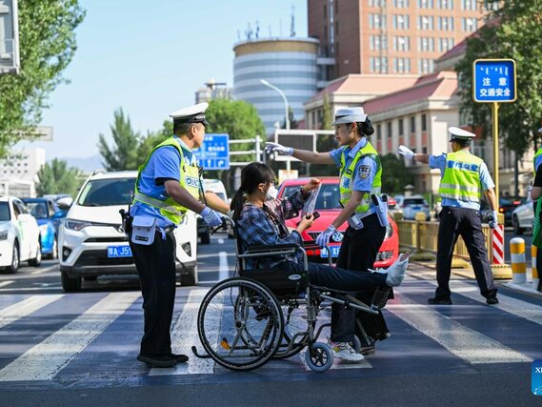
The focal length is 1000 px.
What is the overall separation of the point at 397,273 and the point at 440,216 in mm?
4443

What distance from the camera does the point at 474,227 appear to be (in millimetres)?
11313

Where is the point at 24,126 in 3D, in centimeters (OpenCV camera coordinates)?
(-1013, -317, 4107)

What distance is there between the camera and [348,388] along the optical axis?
641cm

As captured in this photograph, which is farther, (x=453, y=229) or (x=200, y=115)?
(x=453, y=229)

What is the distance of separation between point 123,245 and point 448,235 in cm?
465

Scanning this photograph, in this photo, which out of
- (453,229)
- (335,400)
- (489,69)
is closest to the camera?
(335,400)

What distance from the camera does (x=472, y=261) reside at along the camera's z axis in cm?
1135

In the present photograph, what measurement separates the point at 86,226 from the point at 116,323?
395 cm

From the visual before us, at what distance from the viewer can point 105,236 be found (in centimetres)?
1370

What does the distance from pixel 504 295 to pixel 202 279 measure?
5215mm

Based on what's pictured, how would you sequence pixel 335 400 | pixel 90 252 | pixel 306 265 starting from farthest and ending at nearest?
pixel 90 252 > pixel 306 265 > pixel 335 400

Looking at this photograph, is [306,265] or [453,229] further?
[453,229]

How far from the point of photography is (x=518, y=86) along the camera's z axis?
134 feet

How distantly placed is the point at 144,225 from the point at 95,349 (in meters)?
1.54

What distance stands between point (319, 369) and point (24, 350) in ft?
9.21

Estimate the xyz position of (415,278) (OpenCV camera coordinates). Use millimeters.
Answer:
(2214, 1151, 15266)

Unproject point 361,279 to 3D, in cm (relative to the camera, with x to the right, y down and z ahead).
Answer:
(66, 56, 731)

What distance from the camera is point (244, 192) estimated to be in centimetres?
750

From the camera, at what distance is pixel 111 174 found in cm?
1503

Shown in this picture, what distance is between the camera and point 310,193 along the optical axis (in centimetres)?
771

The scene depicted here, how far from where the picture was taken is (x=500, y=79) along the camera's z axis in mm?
16253

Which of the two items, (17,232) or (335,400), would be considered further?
(17,232)
